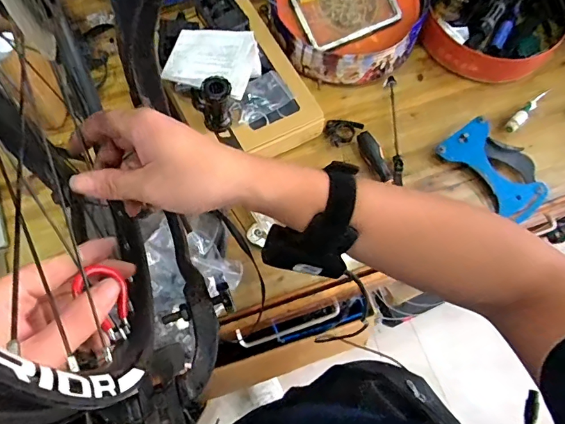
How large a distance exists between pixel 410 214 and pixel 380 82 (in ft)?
1.949

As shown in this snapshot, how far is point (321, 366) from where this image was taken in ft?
4.394

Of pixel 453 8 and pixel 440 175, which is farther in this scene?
pixel 453 8

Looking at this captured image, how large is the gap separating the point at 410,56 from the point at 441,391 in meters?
1.135

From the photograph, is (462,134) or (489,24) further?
(489,24)

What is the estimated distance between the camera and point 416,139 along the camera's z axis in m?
0.825

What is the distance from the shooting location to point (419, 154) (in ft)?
2.700

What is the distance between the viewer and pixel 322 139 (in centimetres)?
80.7

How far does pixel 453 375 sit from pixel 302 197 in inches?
54.26

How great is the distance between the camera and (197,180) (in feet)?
0.956

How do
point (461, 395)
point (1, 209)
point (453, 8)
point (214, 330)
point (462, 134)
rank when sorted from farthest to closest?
point (461, 395) → point (453, 8) → point (462, 134) → point (1, 209) → point (214, 330)

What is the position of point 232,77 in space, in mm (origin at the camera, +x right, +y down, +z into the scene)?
(-84, -221, 708)

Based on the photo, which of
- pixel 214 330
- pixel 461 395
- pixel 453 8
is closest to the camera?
pixel 214 330

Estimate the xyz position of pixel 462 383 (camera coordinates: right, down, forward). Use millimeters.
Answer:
(600, 576, 1432)

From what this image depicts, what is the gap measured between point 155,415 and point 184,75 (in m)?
0.562

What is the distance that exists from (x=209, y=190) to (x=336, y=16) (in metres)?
0.663

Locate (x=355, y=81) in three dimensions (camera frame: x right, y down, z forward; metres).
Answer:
(0.140, -0.253, 0.843)

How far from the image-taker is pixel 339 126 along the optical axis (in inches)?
32.33

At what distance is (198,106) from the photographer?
74.9 centimetres

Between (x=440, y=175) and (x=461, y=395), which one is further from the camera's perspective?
(x=461, y=395)

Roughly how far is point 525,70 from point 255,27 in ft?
1.766

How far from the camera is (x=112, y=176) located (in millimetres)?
300

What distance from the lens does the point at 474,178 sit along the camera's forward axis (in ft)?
2.607
